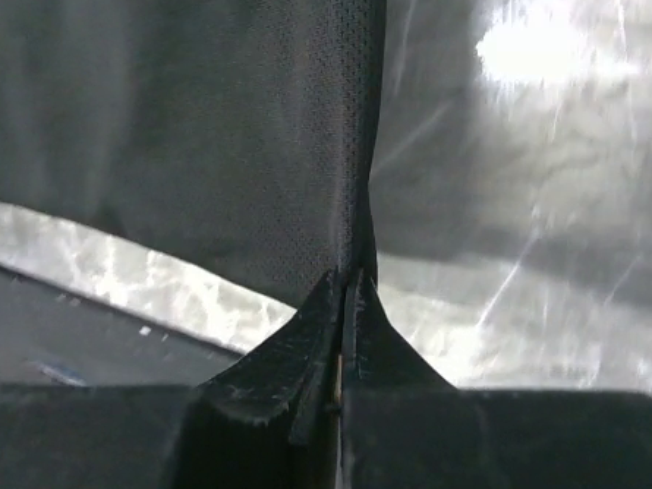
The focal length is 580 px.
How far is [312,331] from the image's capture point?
101 millimetres

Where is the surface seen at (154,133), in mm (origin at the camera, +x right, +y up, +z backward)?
(-60, 39, -204)

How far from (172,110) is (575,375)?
15.1 cm

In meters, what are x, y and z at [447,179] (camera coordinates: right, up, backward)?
(0.033, 0.018, -0.153)

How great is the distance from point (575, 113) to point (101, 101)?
0.163 m

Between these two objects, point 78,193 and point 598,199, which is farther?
point 78,193

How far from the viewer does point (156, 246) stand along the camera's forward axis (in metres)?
0.243

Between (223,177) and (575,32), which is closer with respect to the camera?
(575,32)

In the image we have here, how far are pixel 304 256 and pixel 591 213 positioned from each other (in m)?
0.092

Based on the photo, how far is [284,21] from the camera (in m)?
0.150

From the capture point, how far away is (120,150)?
0.717 ft

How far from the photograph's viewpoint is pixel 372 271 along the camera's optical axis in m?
0.154

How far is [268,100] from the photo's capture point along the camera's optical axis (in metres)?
0.168

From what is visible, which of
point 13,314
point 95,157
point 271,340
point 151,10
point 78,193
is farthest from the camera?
point 13,314

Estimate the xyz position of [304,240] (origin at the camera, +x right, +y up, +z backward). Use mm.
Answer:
(-7, 1, -188)

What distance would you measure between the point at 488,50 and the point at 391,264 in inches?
2.91

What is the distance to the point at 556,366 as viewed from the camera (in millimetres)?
166

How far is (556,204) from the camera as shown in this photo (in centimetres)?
13.9

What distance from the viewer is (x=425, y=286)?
17.6 centimetres

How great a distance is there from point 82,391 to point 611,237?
0.132m

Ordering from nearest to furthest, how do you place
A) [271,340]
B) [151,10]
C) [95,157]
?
[271,340] → [151,10] → [95,157]

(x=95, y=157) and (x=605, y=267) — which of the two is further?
(x=95, y=157)

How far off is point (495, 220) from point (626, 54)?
0.053 m
